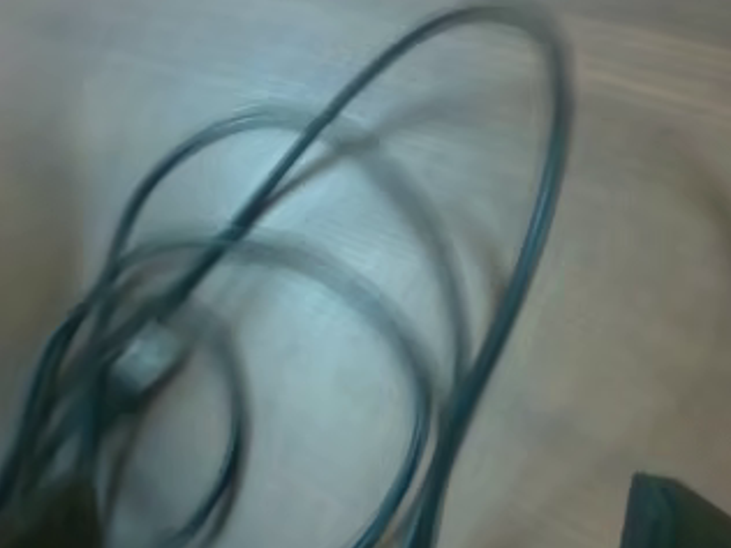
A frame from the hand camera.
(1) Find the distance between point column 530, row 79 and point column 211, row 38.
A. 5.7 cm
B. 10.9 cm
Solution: B
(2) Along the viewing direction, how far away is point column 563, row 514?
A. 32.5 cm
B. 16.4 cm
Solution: B
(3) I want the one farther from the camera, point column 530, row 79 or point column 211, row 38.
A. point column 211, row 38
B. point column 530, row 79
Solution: A
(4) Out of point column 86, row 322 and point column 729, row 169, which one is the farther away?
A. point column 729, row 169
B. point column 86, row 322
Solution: B
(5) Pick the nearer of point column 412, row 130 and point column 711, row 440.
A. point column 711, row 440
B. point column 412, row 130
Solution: A
